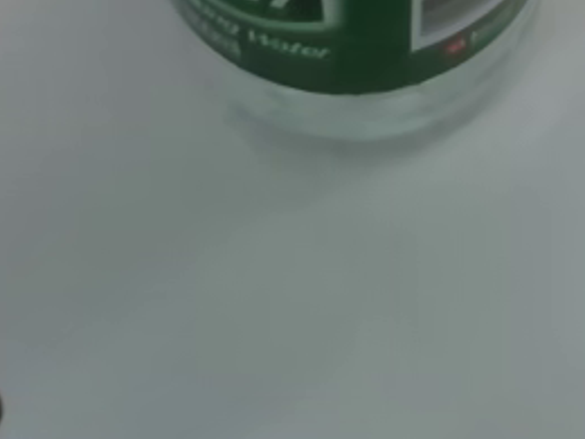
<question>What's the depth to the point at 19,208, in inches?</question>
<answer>8.9 inches</answer>
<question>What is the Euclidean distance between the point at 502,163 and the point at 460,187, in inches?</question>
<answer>0.3 inches</answer>
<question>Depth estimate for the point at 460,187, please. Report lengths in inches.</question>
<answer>8.7 inches</answer>
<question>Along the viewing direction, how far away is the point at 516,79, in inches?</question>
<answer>8.9 inches</answer>
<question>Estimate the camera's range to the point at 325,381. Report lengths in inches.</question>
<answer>8.4 inches</answer>
